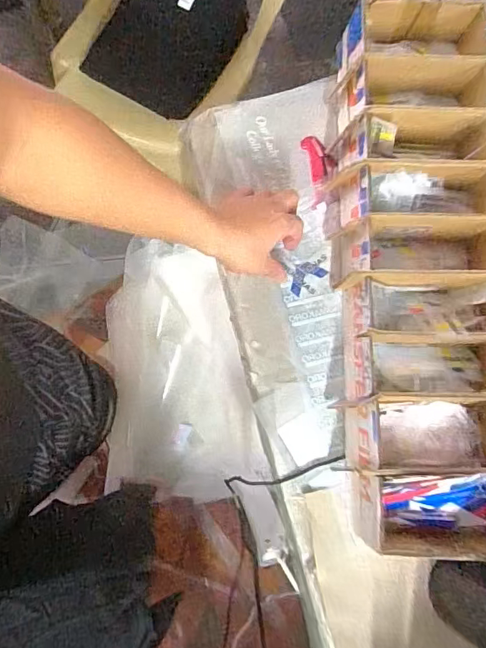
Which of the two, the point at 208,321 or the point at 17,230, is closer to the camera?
the point at 208,321

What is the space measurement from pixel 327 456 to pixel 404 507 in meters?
0.09

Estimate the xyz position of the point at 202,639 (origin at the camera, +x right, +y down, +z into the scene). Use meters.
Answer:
(-0.105, 0.774, 1.192)

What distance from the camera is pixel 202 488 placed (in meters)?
0.98

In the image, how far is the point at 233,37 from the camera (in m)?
1.05

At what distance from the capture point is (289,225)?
519mm

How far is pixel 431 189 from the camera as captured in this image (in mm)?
582

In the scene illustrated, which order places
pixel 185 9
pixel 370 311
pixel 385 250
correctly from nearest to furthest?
pixel 370 311, pixel 385 250, pixel 185 9

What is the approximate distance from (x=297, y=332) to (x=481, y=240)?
245mm

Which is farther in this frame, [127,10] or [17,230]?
[17,230]

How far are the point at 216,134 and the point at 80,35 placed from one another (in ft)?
2.08

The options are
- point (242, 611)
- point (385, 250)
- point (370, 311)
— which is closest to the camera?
point (370, 311)

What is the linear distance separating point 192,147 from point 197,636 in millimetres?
1165

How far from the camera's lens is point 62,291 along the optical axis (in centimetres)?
130.0

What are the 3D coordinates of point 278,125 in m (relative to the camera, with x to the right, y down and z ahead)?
(0.044, -0.256, 0.614)

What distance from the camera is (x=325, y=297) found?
1.925ft

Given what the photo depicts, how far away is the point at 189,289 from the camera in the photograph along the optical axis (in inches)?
39.53

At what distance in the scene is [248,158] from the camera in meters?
0.60

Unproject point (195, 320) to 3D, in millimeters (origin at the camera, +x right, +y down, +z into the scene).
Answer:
(-104, -8, 1004)

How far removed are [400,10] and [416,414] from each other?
1.600 ft

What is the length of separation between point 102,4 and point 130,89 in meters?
0.18

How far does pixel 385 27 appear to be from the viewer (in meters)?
0.62

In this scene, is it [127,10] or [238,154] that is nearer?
[238,154]
